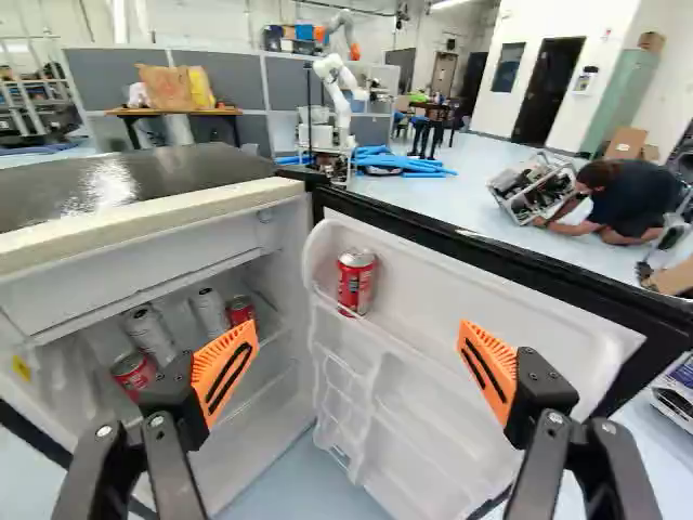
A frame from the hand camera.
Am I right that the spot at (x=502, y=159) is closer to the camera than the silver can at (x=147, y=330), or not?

No

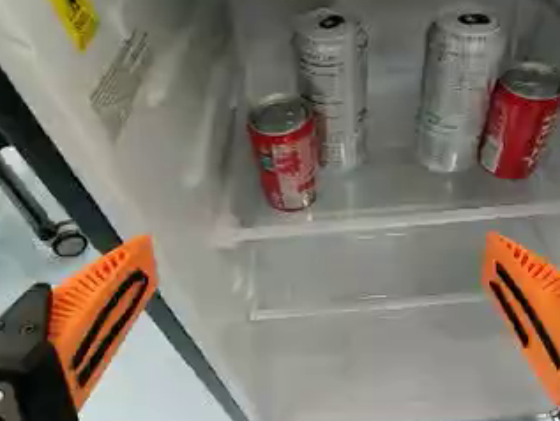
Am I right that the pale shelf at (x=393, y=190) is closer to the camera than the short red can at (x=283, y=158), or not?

No

